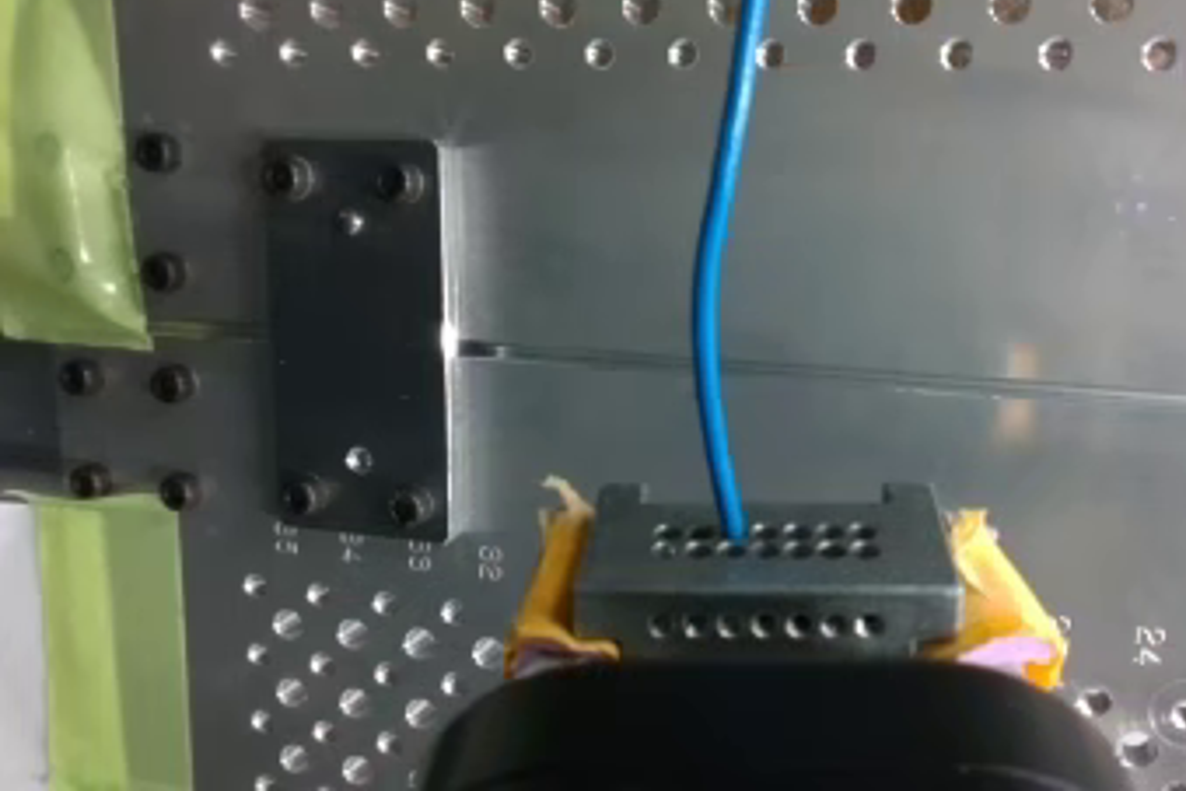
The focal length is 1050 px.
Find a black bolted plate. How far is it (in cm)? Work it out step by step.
Pixel: (362, 334)
Opposite edges: (351, 143), (360, 531)
Apparent size = sqrt((360 - 351)**2 + (531 - 143)**2) = 388 px
Real size ~ 9.8 cm
Depth = focal length * real size / apparent size = 1050 * 9.8 / 388 = 26.5 cm
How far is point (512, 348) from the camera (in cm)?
25.9
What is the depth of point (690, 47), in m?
0.235
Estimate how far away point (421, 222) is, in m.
0.253
